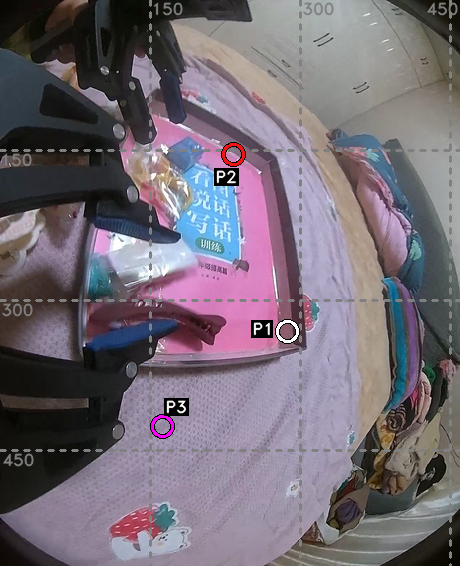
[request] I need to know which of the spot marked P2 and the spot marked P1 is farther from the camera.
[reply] the spot marked P2
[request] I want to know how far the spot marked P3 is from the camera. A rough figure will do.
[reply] 14 centimeters
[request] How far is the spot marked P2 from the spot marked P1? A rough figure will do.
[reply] 28 centimeters
